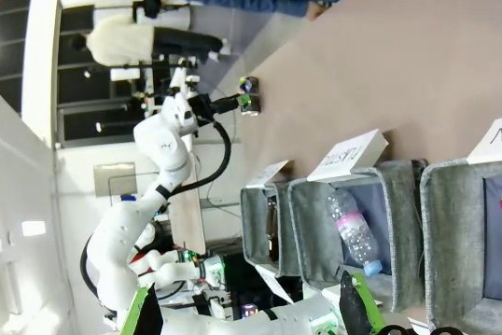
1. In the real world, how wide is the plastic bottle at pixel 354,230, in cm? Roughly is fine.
5 cm
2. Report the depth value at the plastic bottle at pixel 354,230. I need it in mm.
567 mm
